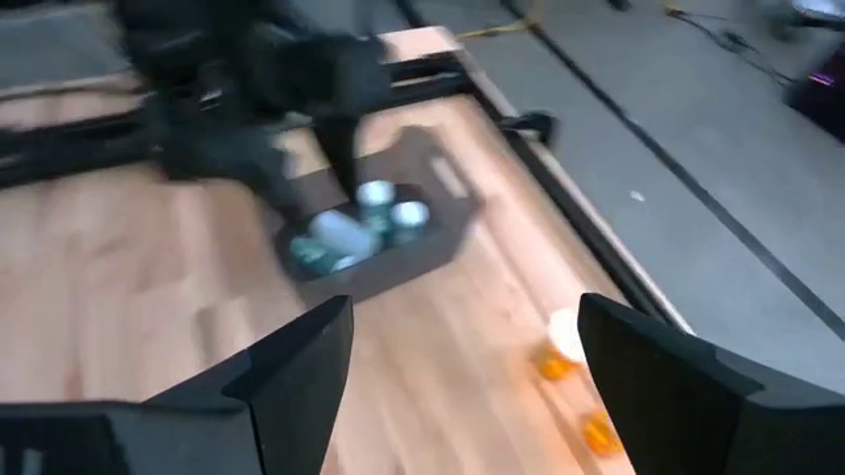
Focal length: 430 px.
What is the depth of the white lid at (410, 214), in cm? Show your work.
Physical size ≈ 3.5 cm
Edge pixels: (391, 214), (428, 214)
Size in pixels = 428 - 391 = 37 px
Depth = focal length · physical size / size in pixels = 430 · 3.5 / 37 = 40.7 cm
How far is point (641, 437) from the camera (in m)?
0.08
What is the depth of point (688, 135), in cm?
199.6
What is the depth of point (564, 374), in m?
0.38
